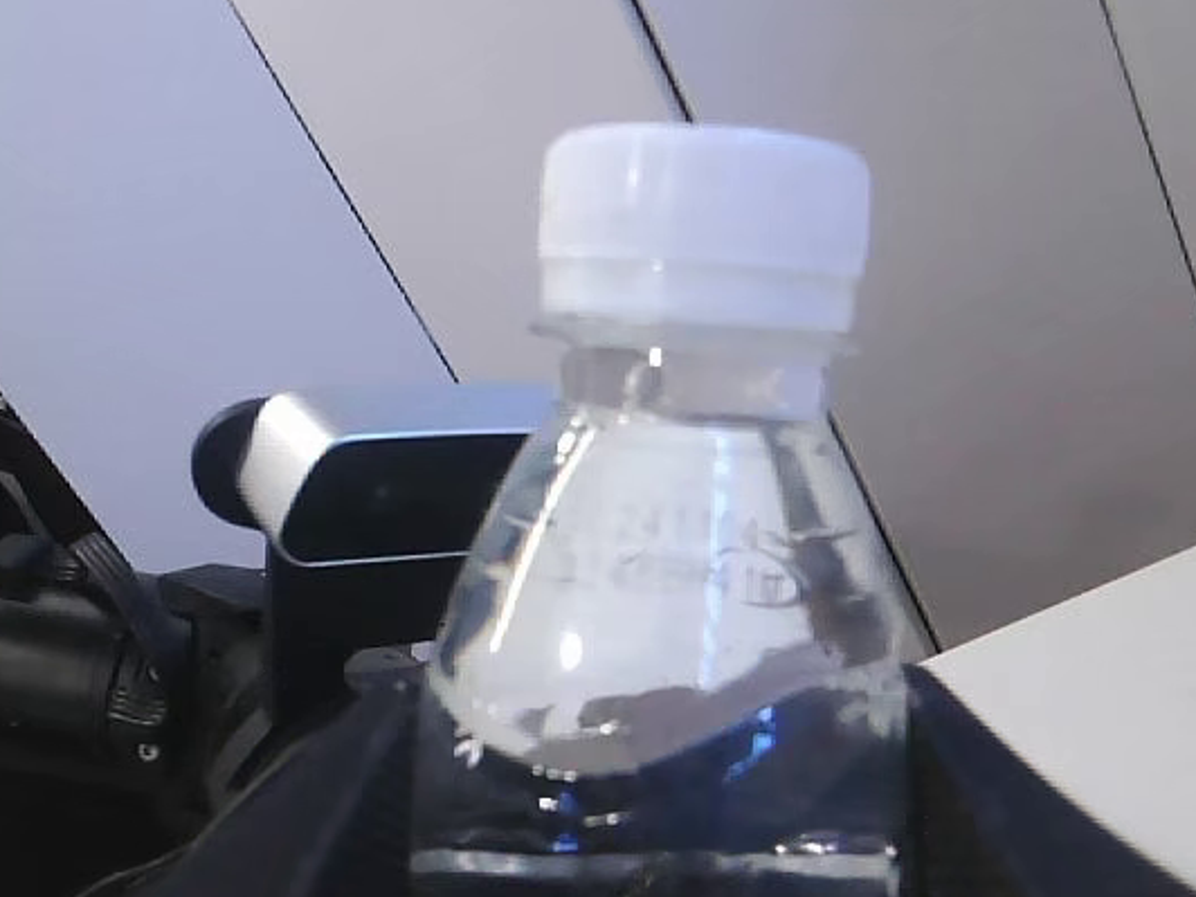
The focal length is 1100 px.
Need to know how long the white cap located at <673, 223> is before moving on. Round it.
3cm
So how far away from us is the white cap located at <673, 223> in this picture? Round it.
10cm
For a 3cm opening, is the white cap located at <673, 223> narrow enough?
yes
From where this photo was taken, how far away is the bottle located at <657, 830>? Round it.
9cm
